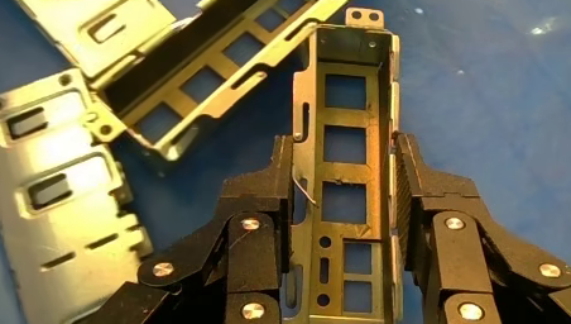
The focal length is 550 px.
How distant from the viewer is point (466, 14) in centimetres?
25.5

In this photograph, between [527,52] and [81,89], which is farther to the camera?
[527,52]

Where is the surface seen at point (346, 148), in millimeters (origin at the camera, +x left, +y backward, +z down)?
(-23, -201, -5)

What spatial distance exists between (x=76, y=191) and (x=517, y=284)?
0.470 feet

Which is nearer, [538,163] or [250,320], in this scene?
[250,320]

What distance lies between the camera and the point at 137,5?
0.211m

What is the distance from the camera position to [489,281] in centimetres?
9.2

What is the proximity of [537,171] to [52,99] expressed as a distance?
0.629ft

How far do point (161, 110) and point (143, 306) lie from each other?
5.06 inches

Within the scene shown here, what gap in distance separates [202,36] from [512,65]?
139 mm

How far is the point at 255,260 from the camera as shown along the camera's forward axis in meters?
0.101

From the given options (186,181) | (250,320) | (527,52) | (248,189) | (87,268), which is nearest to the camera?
(250,320)

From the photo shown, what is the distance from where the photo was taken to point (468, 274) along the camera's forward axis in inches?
3.69

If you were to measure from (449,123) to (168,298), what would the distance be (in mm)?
170

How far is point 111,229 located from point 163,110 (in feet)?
0.167

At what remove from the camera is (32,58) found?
0.224 m

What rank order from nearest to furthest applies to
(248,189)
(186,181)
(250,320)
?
(250,320)
(248,189)
(186,181)

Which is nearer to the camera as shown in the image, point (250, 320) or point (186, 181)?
point (250, 320)

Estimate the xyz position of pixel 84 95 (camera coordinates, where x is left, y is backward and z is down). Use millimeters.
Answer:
(71, -200, -24)

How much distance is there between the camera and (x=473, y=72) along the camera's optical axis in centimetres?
24.3

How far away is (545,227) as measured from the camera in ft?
0.704

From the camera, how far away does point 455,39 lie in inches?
9.81

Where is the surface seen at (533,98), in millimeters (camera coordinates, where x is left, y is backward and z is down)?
(-111, -239, -29)
